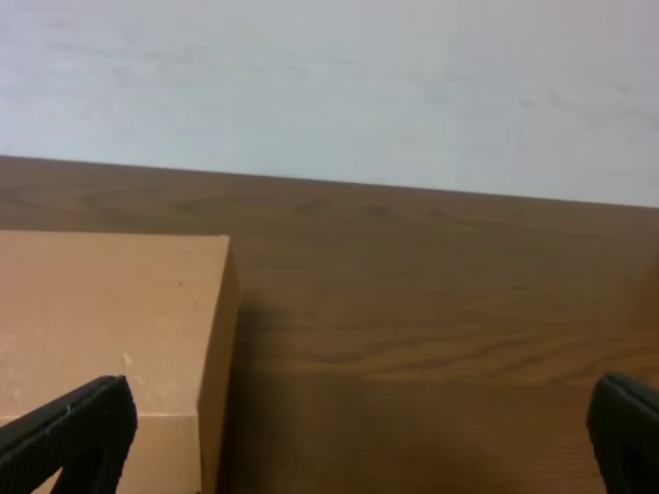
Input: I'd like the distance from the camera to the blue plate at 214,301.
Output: There isn't a blue plate in this view.
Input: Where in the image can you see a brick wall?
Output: I don't see any brick wall in this image.
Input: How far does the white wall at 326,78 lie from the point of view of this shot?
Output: The camera is 54.8 cm from the white wall at 326,78.
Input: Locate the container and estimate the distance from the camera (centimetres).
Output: 62,330, 19.7 cm
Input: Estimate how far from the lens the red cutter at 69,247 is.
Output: There isn't a red cutter in this view.
